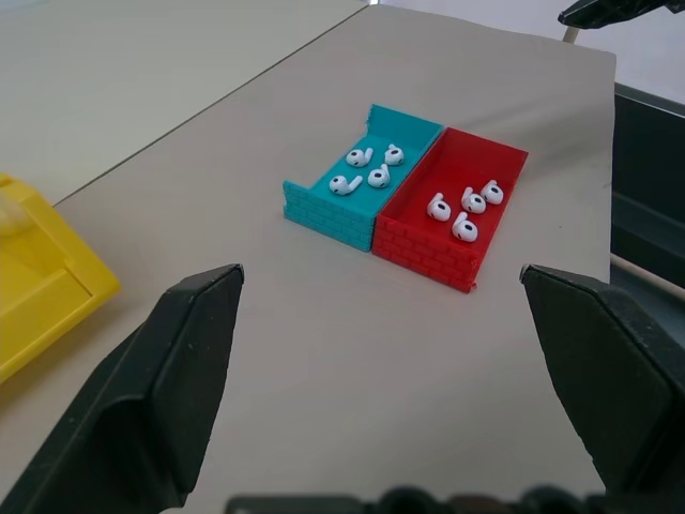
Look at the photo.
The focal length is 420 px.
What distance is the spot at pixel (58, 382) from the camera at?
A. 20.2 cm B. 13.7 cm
A. 20.2 cm
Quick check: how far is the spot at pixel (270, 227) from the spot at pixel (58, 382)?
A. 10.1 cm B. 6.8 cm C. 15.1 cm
C. 15.1 cm
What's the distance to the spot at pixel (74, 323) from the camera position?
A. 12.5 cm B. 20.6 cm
B. 20.6 cm
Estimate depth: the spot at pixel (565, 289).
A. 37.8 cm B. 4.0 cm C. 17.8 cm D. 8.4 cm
D. 8.4 cm
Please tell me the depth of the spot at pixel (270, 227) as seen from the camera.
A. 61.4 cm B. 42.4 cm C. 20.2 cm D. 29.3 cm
D. 29.3 cm
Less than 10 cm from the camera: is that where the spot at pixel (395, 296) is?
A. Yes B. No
B. No
